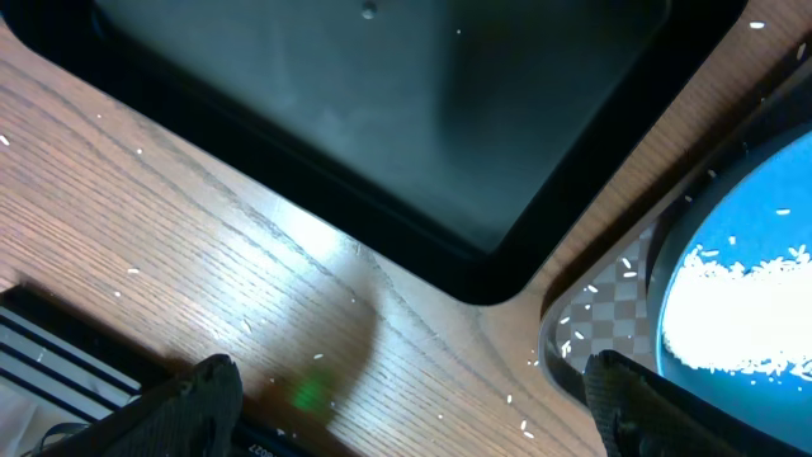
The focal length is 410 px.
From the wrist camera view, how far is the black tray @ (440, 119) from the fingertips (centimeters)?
15.2
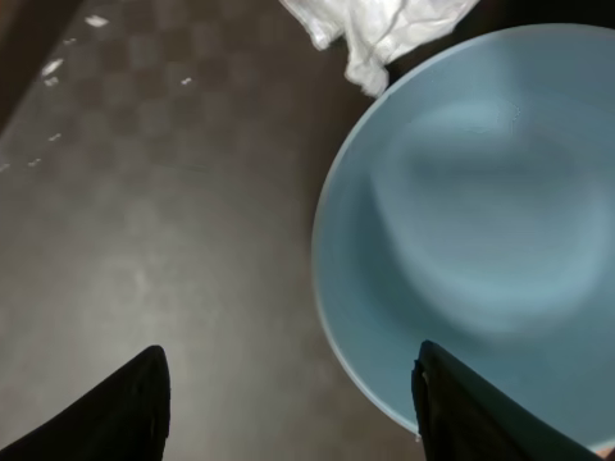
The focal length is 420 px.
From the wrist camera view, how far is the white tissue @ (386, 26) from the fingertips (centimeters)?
12.0
